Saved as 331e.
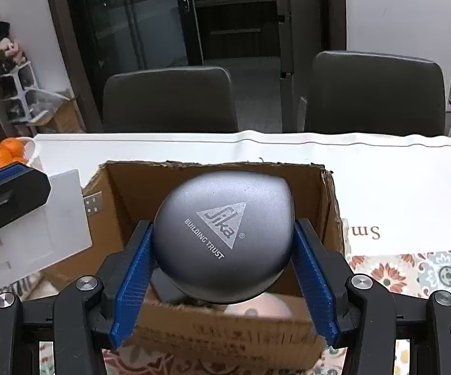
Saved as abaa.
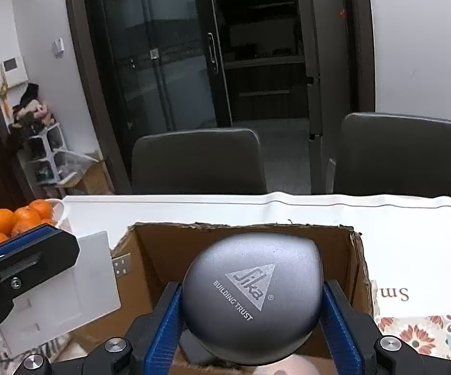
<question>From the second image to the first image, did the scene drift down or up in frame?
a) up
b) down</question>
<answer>a)</answer>
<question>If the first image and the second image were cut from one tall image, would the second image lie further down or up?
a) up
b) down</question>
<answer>a)</answer>
